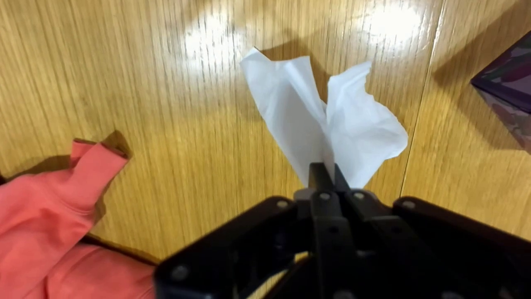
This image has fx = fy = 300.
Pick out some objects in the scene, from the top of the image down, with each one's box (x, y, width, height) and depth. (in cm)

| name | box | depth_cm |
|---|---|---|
| purple tissue box | [471, 32, 60, 122] | 25.7 |
| red cloth garment | [0, 141, 154, 158] | 33.2 |

